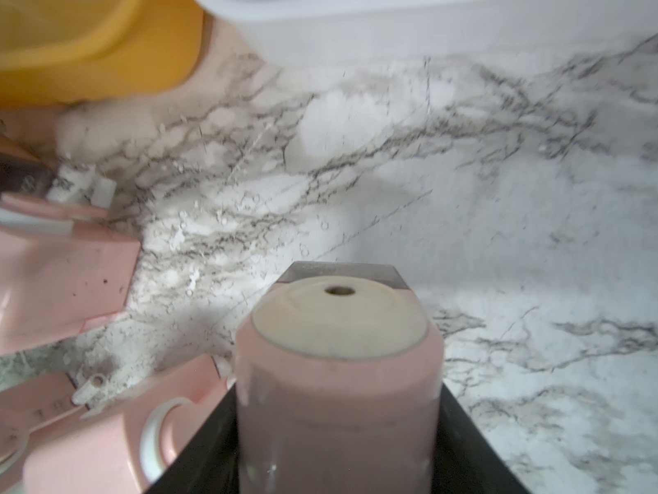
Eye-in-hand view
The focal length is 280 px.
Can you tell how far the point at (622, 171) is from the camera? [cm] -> 16.9
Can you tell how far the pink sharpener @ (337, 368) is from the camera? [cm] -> 5.8
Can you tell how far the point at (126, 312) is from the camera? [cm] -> 21.9
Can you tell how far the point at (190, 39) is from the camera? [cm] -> 18.3
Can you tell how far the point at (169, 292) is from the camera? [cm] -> 21.3
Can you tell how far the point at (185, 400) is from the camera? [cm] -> 15.4
